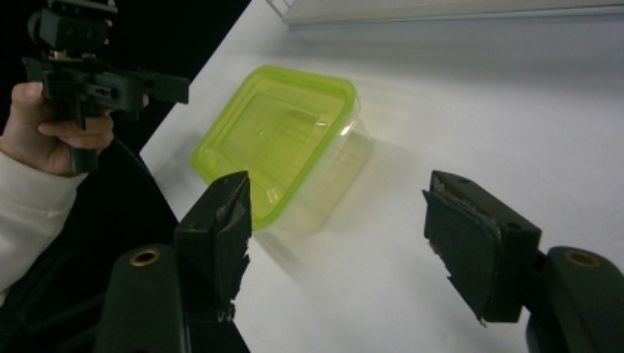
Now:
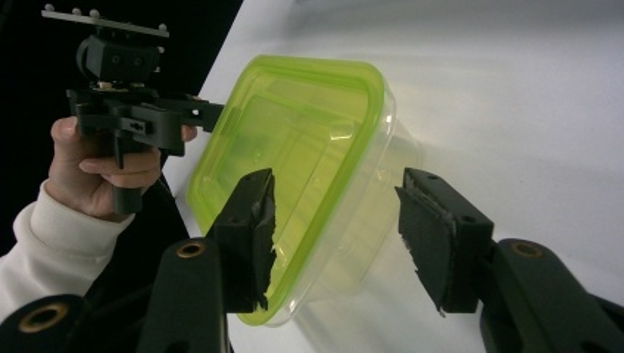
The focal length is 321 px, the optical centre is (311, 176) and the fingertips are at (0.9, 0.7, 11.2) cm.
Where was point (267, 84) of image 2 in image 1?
[268, 86]
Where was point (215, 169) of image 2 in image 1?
[217, 143]
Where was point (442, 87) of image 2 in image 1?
[389, 104]
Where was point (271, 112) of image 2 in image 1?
[269, 106]
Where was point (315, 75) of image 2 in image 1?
[309, 83]
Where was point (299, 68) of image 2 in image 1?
[298, 77]
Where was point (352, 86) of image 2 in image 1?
[334, 93]
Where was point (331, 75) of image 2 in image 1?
[322, 83]
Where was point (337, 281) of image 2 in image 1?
[305, 225]
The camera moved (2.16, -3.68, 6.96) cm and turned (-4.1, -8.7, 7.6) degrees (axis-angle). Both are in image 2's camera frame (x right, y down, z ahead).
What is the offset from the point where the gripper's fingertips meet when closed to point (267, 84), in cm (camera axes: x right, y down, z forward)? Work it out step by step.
In image 1: (268, 86)
Lens distortion: small
With the camera's turn undone = (268, 86) rotated by (4.1, 8.7, -7.6) degrees = (303, 65)
Disparity in x = 303 - 267 = 36 px
Pixels from centre = 303 - 311 = -8 px
Depth = (focal length * move right - pixels from centre * move ahead) / disparity = (321 * 2.16 - (-8) * 6.96) / 36 = (693.36 - (-55.68)) / 36 = 749.04 / 36 = 20.8 cm
Right of the camera = (x - centre x) * depth / focal length = (267 - 311) * 20.8 / 321 = -2.9 cm
Down from the camera = (y - centre y) * depth / focal length = (84 - 176) * 20.8 / 321 = -6.0 cm
From the fingertips = (right, down, depth) - fingertips = (-2.9, -6.0, 20.8) - (0.9, 0.7, 11.2) = (-3.8, -6.7, 9.6) cm
Between the fingers? no
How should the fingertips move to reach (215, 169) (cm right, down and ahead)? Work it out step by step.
In image 1: (217, 143)
Lens distortion: small
With the camera's turn undone = (217, 143) rotated by (4.1, 8.7, -7.6) degrees = (262, 130)
Disparity in x = 262 - 215 = 47 px
Pixels from centre = 262 - 311 = -49 px
Depth = (focal length * move right - pixels from centre * move ahead) / disparity = (321 * 2.16 - (-49) * 6.96) / 47 = (693.36 - (-341.04)) / 47 = 1034.4 / 47 = 22.0 cm
Right of the camera = (x - centre x) * depth / focal length = (215 - 311) * 22.0 / 321 = -6.6 cm
Down from the camera = (y - centre y) * depth / focal length = (169 - 176) * 22.0 / 321 = -0.5 cm
From the fingertips = (right, down, depth) - fingertips = (-6.6, -0.5, 22.0) - (0.9, 0.7, 11.2) = (-7.5, -1.2, 10.8) cm
Between the fingers? no
